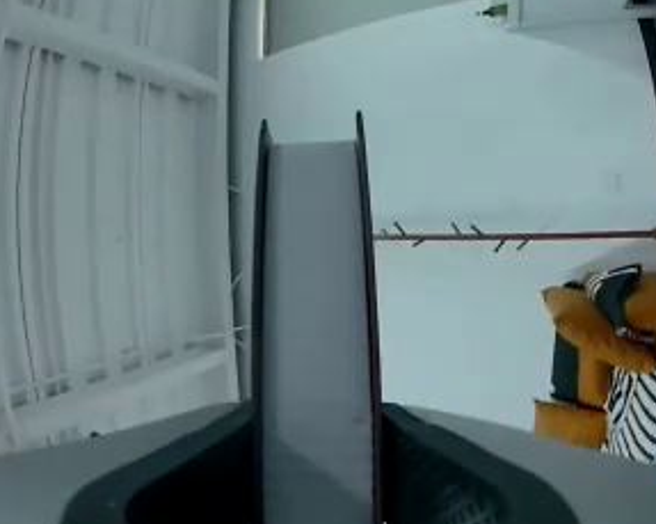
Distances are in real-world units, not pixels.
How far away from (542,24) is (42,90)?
2595mm

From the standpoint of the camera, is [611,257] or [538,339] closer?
[611,257]

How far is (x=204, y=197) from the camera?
231.4 centimetres

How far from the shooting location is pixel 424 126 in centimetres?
176.1

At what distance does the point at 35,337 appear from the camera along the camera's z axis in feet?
4.569

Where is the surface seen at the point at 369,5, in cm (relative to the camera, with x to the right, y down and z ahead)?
(27.5, -164.7, 188.1)

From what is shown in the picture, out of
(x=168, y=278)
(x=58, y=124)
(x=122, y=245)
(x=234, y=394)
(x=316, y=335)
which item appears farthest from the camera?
(x=234, y=394)

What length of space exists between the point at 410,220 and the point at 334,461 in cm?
184.4

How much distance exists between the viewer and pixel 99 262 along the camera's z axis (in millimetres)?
1714

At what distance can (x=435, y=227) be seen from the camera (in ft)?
5.904

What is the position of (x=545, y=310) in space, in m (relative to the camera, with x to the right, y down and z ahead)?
(1.085, 0.255, 1.577)

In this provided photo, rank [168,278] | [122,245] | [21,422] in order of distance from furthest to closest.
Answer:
[168,278] > [122,245] > [21,422]

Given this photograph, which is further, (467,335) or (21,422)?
(467,335)

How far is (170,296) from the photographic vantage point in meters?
2.165

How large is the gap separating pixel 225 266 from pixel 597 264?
2201 millimetres

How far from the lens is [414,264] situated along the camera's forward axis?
1.875 metres

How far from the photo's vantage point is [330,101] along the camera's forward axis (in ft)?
6.577

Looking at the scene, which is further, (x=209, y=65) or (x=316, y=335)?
(x=209, y=65)

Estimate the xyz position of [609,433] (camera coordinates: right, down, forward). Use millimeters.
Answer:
(1209, 764, 1191)

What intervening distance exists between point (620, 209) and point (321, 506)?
191.1cm

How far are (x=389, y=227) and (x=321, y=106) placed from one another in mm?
883

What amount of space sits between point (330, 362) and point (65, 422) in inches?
76.61

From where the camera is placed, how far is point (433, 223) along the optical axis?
1804 mm
